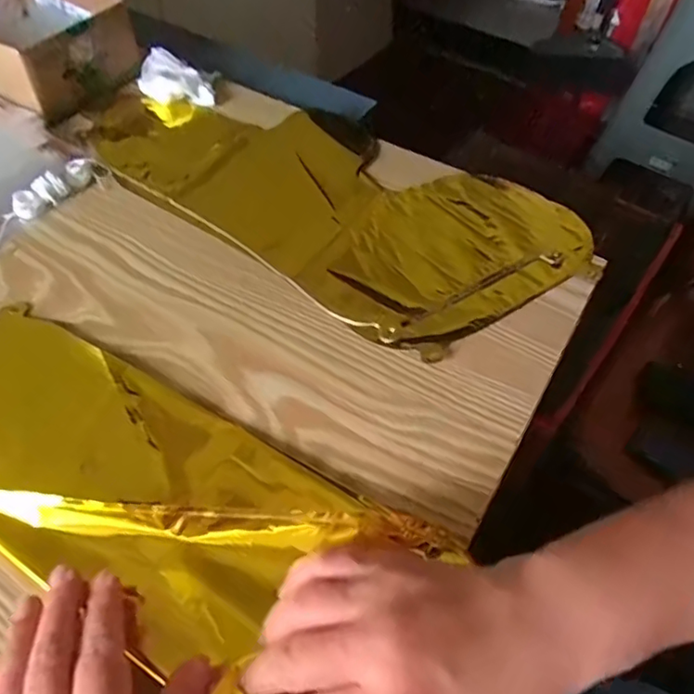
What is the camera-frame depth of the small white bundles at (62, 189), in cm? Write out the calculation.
Edge pixels: (4, 218), (97, 163)
True size parallel to the image plane ≈ 8.9 cm
Apparent size = √((97 − 4)² + (218 − 163)²) = 108 px
Focal length ≈ 580 px
Depth = focal length × true size / apparent size = 580 × 8.9 / 108 = 47.8 cm
